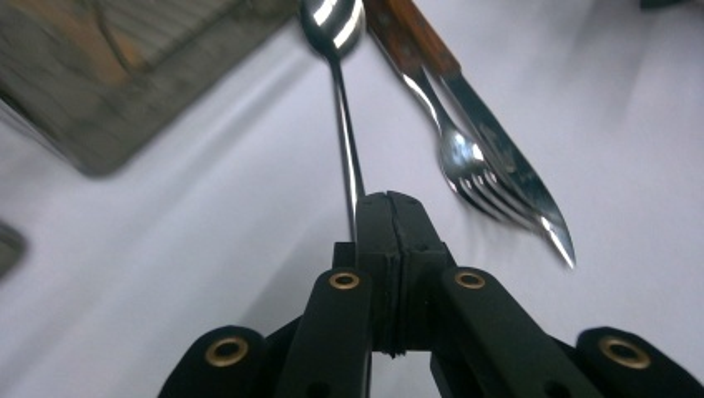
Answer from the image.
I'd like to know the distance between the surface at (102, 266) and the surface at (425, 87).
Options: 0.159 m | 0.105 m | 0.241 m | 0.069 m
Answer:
0.159 m
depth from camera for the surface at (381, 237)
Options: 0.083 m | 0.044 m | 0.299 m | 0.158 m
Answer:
0.083 m
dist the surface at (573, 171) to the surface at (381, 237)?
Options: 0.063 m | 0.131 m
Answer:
0.131 m
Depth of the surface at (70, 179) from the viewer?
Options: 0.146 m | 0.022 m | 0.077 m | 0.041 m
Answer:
0.146 m
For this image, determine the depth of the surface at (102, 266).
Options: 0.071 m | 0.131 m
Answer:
0.131 m
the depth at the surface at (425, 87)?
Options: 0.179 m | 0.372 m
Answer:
0.179 m
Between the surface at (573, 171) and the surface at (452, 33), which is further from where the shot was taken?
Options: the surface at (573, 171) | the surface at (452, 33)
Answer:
the surface at (452, 33)
